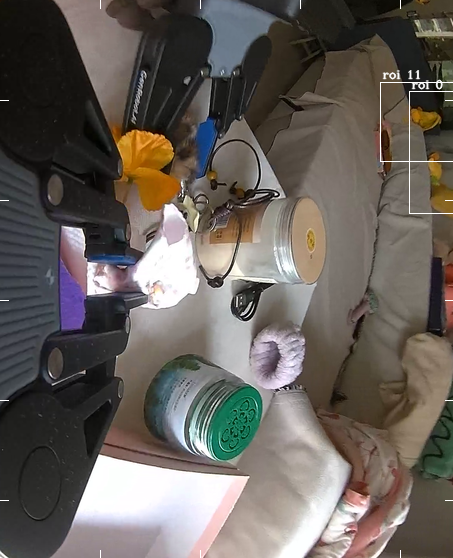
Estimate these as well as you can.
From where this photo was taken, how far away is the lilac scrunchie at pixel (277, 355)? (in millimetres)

Approx. 340 mm.

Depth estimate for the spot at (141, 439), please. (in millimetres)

Approx. 201 mm.

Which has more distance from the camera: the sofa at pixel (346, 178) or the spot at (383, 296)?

The spot at (383, 296).

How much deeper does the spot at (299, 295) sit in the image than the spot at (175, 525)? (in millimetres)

Approx. 197 mm.

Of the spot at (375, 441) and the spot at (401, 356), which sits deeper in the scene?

The spot at (401, 356).

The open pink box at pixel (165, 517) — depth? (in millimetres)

Approx. 250 mm.

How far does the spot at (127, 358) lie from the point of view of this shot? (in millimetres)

Approx. 221 mm.

